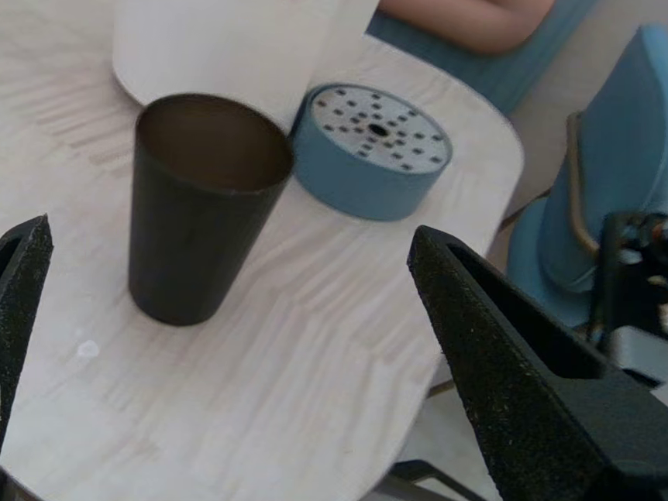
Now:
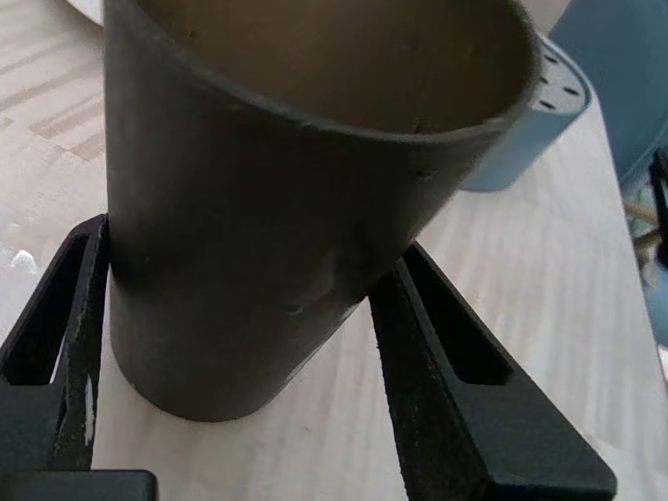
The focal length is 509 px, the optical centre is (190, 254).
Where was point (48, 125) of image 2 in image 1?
[100, 157]
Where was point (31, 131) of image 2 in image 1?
[89, 160]
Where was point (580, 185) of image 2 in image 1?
[460, 222]
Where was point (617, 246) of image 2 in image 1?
hidden
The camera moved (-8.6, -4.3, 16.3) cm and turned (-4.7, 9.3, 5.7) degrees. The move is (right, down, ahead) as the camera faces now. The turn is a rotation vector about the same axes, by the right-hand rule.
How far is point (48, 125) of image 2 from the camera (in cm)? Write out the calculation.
Same point in image 1: (100, 157)
Lens distortion: small
Without the rotation = (100, 157) rotated by (4.7, -9.3, -5.7) degrees = (-3, 122)
Disparity in x = -3 − 48 = -51 px
Pixels from centre = -3 − 190 = -193 px
Depth = (focal length × move right − pixels from centre × move ahead) / disparity = (509 × (-8.6) − (-193) × 16.3) / (-51) = (-4377.4 − (-3145.9)) / (-51) = -1231.5 / (-51) = 24.1 cm
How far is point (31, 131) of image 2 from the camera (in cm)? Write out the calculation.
Same point in image 1: (89, 160)
Lens distortion: small
Without the rotation = (89, 160) rotated by (4.7, -9.3, -5.7) degrees = (-15, 126)
Disparity in x = -15 − 31 = -46 px
Pixels from centre = -15 − 190 = -205 px
Depth = (focal length × move right − pixels from centre × move ahead) / disparity = (509 × (-8.6) − (-205) × 16.3) / (-46) = (-4377.4 − (-3341.5)) / (-46) = -1035.9 / (-46) = 22.5 cm
